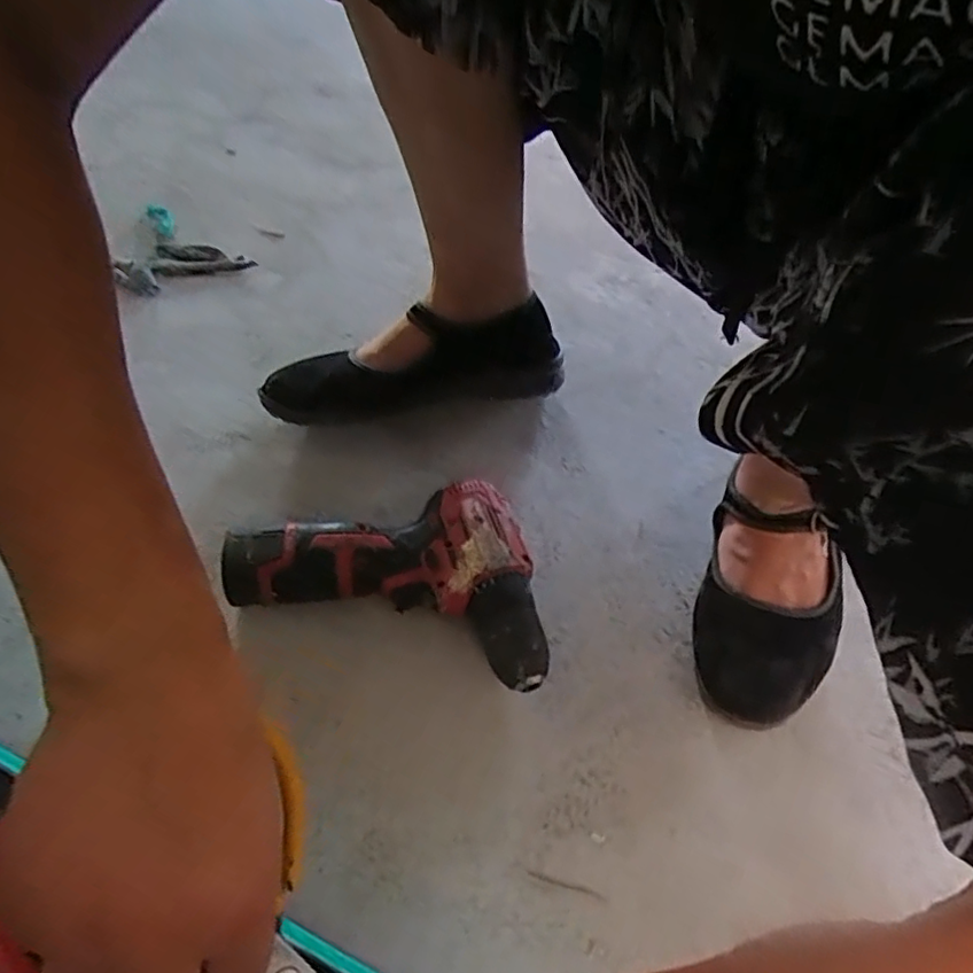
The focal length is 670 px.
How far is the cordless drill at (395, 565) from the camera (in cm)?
46.3
